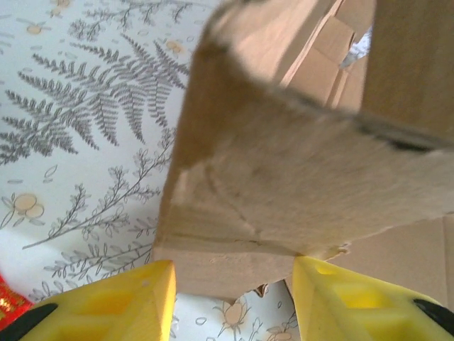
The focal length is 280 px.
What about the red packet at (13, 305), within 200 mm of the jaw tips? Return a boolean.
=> True
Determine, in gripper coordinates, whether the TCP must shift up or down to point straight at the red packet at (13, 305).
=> Down
